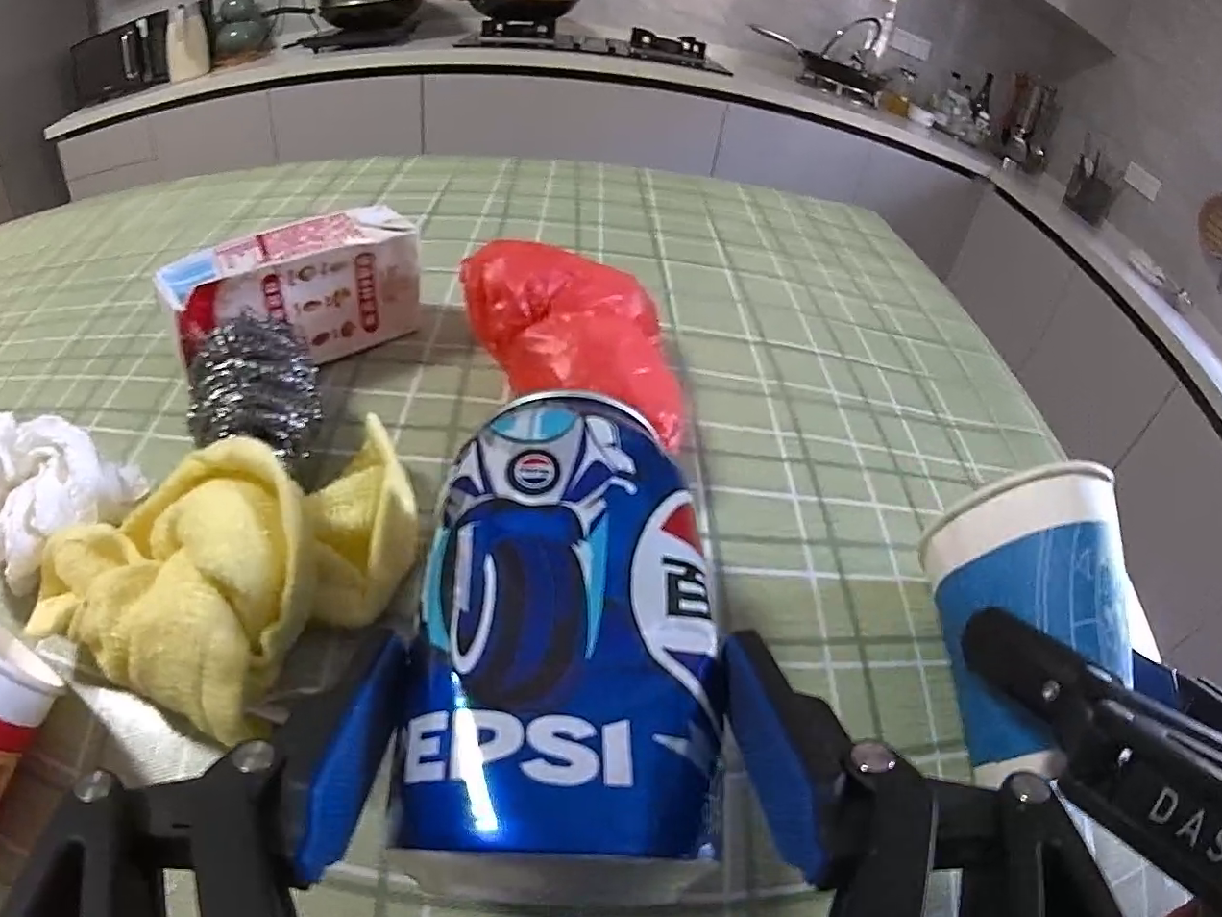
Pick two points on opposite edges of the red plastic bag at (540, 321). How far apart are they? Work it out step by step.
Actual size ≈ 7.7 cm
Edge pixels: (465, 295), (668, 368)
Size in pixels = √((668 - 465)² + (368 - 295)²) = 216 px
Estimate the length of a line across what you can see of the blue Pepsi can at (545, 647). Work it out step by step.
Actual size ≈ 5.6 cm
Edge pixels: (417, 639), (715, 658)
Size in pixels = √((715 - 417)² + (658 - 639)²) = 299 px
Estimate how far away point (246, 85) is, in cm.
113.9
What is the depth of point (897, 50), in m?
1.310
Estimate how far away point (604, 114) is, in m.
1.222
